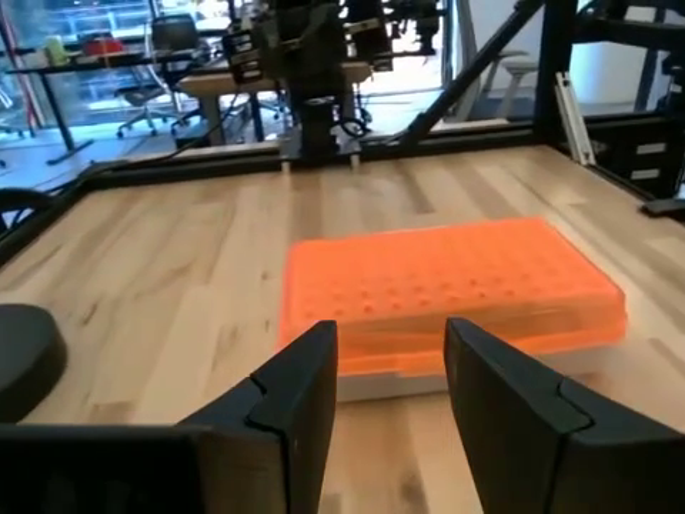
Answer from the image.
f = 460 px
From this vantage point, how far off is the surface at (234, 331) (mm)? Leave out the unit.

369

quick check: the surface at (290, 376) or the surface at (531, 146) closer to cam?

surface at (290, 376)

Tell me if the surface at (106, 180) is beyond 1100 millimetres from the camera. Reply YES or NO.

NO.

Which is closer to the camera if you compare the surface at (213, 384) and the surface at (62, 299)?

surface at (213, 384)

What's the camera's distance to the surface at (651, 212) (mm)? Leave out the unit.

479

